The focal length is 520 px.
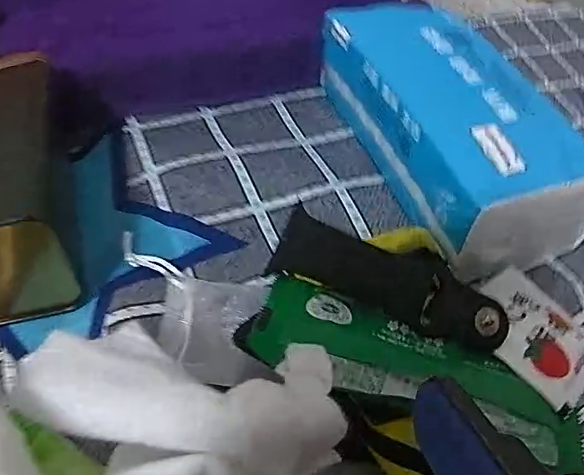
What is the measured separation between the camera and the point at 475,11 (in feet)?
1.372

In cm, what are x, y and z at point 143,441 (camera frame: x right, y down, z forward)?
(-3.4, 5.0, 11.3)

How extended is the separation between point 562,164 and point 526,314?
6.6 cm

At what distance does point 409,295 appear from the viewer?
0.590 ft

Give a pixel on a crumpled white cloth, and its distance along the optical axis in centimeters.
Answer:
[210, 455], 11.3 centimeters

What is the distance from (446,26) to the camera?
26.4cm

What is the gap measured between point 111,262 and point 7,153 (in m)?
0.068

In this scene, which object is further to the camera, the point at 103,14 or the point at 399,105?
the point at 103,14

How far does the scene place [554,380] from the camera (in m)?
0.168

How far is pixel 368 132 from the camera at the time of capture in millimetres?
268

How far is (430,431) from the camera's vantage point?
0.104m

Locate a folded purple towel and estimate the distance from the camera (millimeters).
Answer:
(160, 28), 347 millimeters

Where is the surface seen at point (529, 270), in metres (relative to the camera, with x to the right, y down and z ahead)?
(0.118, 0.016, 0.234)

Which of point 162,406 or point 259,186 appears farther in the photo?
point 259,186

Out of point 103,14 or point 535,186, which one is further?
point 103,14

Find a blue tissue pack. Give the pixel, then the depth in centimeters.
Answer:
[453,120], 21.2 centimeters

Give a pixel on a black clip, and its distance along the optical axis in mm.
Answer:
(378, 279), 182 mm

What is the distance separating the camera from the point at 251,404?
0.117 meters

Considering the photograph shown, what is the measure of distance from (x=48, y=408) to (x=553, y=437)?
155mm

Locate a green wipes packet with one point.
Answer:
(386,346)

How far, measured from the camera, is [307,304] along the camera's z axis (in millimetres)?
176

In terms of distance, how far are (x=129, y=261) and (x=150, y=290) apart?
0.060 feet
